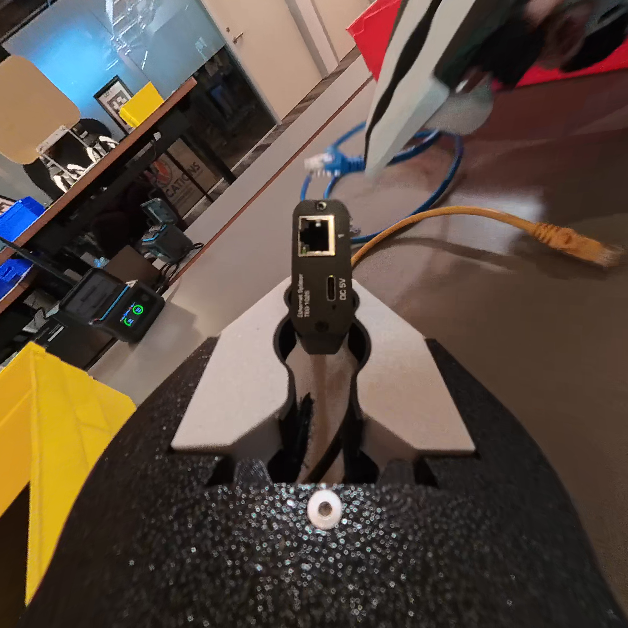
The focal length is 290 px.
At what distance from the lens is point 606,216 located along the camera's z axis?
0.505ft

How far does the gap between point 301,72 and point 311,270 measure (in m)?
4.775

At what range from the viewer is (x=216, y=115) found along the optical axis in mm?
3410

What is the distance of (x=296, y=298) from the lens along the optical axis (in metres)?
0.098

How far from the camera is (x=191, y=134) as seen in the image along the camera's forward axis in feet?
5.716

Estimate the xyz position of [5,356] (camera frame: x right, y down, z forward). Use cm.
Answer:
(-197.0, 26.7, 190.8)

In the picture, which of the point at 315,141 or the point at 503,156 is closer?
the point at 503,156

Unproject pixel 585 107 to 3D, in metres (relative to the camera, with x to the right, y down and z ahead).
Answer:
(0.202, -0.154, 0.205)

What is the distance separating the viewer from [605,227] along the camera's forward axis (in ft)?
0.495

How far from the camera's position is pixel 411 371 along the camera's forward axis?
8.0cm

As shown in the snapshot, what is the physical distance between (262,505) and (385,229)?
0.241m

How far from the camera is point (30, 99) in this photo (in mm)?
1130

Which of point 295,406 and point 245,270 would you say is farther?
point 245,270

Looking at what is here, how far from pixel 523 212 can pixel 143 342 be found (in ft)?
1.438

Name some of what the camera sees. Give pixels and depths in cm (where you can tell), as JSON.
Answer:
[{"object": "switch", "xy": [321, 274], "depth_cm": 10.0}, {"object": "yellow cord", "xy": [558, 236]}]

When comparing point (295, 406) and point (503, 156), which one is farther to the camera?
point (503, 156)

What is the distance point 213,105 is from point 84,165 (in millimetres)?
2425

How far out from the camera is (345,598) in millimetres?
41
